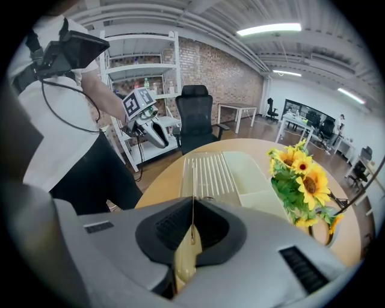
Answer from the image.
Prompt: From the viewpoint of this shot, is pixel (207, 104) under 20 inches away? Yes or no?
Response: No.

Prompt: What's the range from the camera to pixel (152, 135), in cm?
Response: 26.3 centimetres.

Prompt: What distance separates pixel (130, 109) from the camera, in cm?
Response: 21.7 centimetres.

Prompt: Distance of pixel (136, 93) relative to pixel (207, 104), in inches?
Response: 37.9 inches.

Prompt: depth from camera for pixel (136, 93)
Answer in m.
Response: 0.201 metres.

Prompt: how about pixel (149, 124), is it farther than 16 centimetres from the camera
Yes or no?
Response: Yes.

